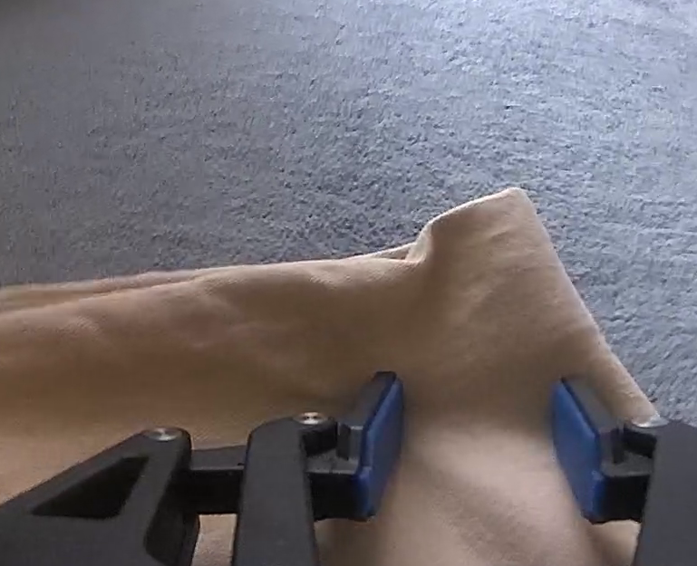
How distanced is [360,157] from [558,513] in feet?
0.46

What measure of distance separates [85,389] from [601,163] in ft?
0.68

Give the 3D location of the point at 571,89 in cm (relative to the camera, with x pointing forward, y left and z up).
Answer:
(29.1, -10.2, 9.0)

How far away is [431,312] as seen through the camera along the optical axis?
0.507 ft

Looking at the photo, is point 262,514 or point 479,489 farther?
point 479,489

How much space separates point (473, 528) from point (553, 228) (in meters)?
0.12

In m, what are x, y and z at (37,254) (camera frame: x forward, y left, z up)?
(0.178, 0.090, 0.006)

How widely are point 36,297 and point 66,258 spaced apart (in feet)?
0.13

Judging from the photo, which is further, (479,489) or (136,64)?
(136,64)

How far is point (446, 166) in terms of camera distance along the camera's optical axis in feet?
0.76

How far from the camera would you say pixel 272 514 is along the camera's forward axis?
79 mm

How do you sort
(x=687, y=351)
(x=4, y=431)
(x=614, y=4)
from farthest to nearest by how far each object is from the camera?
(x=614, y=4), (x=687, y=351), (x=4, y=431)

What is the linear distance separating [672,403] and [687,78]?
237mm

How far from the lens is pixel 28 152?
209mm

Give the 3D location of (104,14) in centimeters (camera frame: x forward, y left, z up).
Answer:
(28.0, 11.8, 11.9)

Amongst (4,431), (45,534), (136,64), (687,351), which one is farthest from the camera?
(136,64)

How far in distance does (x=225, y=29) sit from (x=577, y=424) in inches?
9.29

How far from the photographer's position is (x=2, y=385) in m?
0.13

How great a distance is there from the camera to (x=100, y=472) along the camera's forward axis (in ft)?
0.29

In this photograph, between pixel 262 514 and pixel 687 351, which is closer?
pixel 262 514

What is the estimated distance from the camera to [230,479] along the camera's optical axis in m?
0.10

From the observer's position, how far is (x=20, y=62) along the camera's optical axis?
0.25m

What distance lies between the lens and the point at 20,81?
23.7 cm
